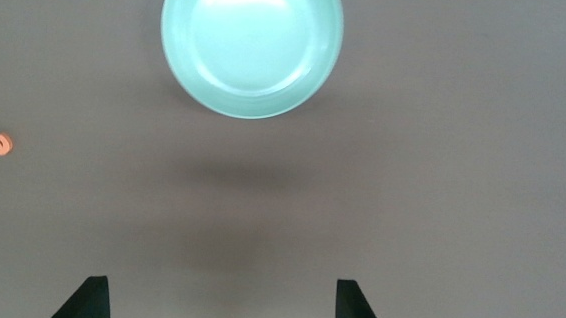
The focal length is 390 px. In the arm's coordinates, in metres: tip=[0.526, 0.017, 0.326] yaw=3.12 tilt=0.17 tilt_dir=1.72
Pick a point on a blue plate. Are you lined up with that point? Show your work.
Blue plate: pixel (252, 10)
Going straight down, the gripper lands at: (231, 119)
Gap right in the image ~ 0.026 m
Gap up in the image ~ 0.129 m
Image right, in the arm's axes = (cos(yaw), sin(yaw)) = (cos(3.12), sin(3.12)) = (-1.000, 0.022)
Image up, in the arm's axes = (-sin(yaw), cos(yaw)) = (-0.022, -1.000)
Move = gap right * image right + gap up * image up = 0.026 * (-1.000, 0.022) + 0.129 * (-0.022, -1.000) = (-0.029, -0.128) m
Goal = tip + move = (0.526, 0.017) + (-0.029, -0.128) = (0.497, -0.111) m
Distance to move = sqrt((-0.029)**2 + (-0.128)**2) = 0.131 m
Lined up (within 0.02 m)? 0.131 >= 0.02, so no
